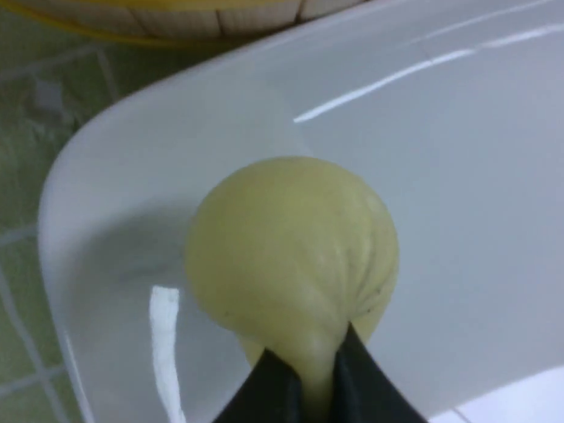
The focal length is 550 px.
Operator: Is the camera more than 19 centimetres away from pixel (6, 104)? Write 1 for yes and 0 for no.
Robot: 0
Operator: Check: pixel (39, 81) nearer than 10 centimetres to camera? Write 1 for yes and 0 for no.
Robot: 0
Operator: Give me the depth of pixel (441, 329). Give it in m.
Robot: 0.155
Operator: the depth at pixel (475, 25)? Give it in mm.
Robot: 140
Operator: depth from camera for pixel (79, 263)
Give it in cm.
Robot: 13.3
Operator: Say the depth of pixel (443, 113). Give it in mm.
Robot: 147
